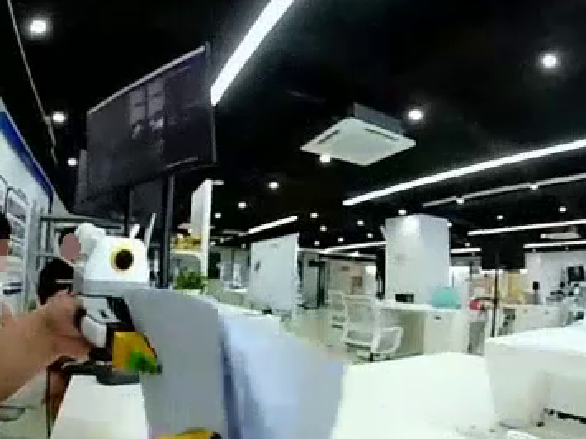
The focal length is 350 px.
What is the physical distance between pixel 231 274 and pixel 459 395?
4622 millimetres

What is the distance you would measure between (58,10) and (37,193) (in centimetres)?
307.5

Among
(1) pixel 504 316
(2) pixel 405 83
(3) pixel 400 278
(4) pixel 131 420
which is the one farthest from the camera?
(3) pixel 400 278

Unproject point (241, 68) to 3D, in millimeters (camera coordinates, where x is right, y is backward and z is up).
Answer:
(-354, -2496, 1180)

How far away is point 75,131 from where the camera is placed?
3.844 m

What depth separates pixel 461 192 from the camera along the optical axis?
213.57 inches

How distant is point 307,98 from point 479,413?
3394 mm

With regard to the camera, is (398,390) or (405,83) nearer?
(398,390)

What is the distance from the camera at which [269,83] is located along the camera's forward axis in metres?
3.227

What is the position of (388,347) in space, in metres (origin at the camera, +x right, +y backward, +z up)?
(0.971, -3.164, -1.213)

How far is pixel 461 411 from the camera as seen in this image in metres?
0.514

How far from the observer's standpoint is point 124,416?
1.371ft

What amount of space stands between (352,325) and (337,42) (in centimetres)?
281.2

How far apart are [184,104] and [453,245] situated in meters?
6.204

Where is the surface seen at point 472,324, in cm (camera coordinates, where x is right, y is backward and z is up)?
(209.1, -346.1, -109.0)

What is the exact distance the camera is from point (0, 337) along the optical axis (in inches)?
10.90

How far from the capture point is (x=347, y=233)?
18.295 feet

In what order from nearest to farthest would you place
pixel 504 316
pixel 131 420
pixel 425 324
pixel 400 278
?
pixel 131 420, pixel 425 324, pixel 504 316, pixel 400 278

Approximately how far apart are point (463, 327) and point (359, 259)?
2386 mm

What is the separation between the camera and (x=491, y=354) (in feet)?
1.437

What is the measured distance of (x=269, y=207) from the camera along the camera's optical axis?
5.425 metres

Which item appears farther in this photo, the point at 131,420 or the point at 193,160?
the point at 193,160

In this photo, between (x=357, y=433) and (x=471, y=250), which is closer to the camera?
(x=357, y=433)
